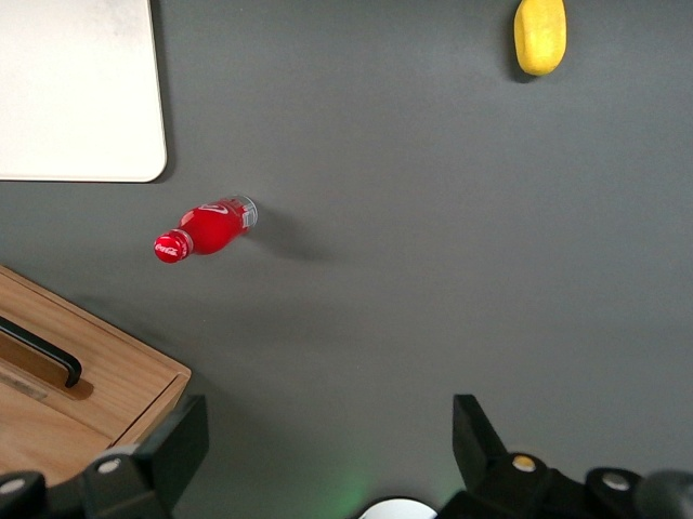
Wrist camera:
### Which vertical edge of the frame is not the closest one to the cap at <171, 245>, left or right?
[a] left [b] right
[b]

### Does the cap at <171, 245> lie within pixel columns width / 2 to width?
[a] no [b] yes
[a]

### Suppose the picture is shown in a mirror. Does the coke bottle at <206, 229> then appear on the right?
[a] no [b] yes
[b]

